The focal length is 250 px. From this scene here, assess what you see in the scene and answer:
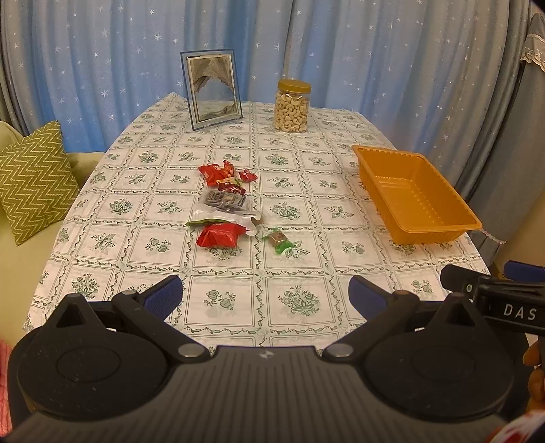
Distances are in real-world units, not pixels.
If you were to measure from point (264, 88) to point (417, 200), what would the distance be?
674 mm

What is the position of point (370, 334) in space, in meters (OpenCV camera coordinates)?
(0.032, 0.036, 0.066)

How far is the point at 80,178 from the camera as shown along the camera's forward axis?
87.9 cm

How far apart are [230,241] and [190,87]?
46.0 centimetres

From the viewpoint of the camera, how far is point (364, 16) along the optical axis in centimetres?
68.2

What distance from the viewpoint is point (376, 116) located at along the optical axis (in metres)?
1.04

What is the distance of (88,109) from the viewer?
0.89m

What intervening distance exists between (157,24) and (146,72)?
0.20 metres

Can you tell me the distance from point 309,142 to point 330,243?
351mm

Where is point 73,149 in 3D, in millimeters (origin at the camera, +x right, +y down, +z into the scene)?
(-962, -331, 979)

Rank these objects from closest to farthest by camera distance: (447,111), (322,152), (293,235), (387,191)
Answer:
(293,235), (387,191), (322,152), (447,111)

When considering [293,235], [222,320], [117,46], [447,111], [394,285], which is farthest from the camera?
[447,111]

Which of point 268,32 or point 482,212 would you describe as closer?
point 268,32

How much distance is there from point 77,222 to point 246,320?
349mm

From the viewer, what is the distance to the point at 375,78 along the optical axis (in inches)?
36.23

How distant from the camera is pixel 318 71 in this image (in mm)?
897

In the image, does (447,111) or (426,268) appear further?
(447,111)

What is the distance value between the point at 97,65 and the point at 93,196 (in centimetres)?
71.1

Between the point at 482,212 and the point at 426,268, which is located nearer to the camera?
the point at 426,268

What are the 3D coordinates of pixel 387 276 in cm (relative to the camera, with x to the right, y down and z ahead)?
(18.5, 9.3, 35.1)

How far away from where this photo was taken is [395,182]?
1.817 ft

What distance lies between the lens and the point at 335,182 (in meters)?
0.53

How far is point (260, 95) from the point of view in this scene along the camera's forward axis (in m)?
0.89
